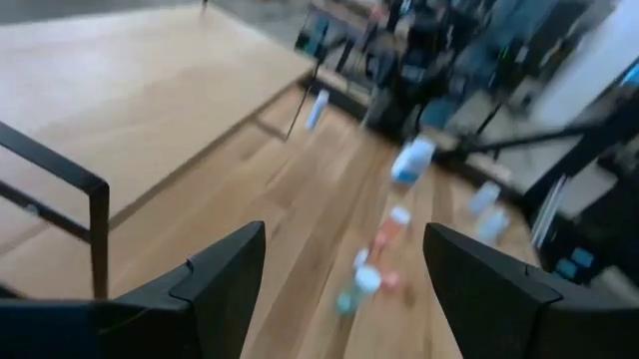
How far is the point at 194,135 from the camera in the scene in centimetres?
25.1

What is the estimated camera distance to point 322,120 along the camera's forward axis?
674 mm

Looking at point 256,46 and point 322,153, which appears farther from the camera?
point 322,153

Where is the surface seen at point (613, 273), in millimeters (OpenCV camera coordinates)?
(689, 215, 756)

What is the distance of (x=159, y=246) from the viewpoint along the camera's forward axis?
331mm

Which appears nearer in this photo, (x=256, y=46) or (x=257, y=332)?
(x=257, y=332)

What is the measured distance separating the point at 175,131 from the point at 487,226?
1.714 ft

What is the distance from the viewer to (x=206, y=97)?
294 mm

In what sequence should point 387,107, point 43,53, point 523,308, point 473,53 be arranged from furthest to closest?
point 387,107
point 473,53
point 43,53
point 523,308

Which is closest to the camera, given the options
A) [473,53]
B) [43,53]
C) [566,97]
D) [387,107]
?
[43,53]

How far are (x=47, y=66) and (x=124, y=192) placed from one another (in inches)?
5.56

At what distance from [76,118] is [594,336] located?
27.5cm

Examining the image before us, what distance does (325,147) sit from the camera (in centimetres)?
60.3

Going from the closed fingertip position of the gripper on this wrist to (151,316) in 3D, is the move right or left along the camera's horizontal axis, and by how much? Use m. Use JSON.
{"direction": "left", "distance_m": 0.034}

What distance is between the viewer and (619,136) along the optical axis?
1.940 ft

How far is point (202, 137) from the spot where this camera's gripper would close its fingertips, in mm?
185

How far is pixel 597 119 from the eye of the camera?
0.601m

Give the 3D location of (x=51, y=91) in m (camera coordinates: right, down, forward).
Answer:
(-0.190, -0.064, 0.225)

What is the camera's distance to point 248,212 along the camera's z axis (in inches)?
16.19

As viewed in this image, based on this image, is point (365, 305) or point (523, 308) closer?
point (523, 308)

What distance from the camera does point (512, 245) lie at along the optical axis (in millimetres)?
610

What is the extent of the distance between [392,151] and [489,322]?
64.7 cm

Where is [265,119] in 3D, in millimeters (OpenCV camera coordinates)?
(-104, -116, 589)

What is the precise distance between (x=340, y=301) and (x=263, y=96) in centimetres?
24.0

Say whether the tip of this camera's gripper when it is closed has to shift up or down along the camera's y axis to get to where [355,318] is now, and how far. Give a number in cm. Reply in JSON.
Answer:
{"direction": "down", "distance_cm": 13.4}

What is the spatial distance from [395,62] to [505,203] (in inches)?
16.78

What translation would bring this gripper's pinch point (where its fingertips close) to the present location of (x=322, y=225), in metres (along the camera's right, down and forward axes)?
(-0.009, 0.041, 0.338)
